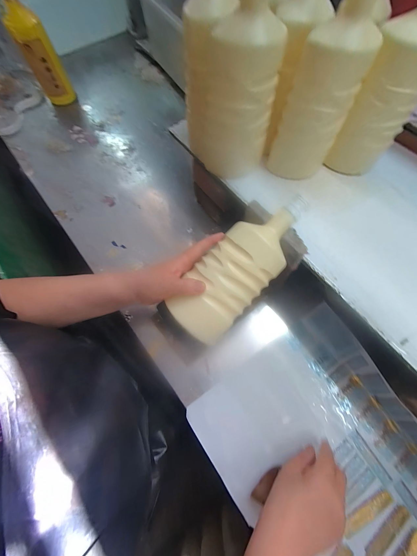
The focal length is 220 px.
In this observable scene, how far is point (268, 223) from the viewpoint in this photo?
323 mm

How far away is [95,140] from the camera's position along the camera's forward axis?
0.616m

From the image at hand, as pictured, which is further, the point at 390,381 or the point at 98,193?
the point at 98,193

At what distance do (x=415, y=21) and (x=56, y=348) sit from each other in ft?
1.920

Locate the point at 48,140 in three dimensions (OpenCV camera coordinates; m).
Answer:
(-0.423, -0.360, 0.622)

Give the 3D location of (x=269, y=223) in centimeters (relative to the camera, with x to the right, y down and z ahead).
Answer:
(9.2, -7.8, 32.2)

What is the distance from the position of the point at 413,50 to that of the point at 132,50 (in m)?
0.819

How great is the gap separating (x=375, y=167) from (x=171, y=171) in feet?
1.504

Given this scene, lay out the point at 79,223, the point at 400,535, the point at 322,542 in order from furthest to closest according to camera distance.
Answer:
the point at 79,223, the point at 400,535, the point at 322,542

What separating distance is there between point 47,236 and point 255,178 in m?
0.650

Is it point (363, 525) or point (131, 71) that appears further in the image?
point (131, 71)

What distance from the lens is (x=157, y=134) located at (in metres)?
0.642

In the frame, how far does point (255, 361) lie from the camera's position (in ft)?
1.265

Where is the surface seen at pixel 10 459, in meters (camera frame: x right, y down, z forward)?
(-0.147, 0.137, 0.160)

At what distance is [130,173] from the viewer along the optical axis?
0.576 m

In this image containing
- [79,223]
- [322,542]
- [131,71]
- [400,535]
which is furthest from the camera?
[131,71]

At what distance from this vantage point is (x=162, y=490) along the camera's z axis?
83.0 cm

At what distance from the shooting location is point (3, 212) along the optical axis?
0.650m

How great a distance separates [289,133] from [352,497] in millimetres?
570

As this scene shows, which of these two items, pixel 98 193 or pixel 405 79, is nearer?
pixel 405 79

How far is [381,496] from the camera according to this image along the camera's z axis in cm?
29.6

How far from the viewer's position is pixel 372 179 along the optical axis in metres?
0.406

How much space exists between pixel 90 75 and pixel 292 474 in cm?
107.7
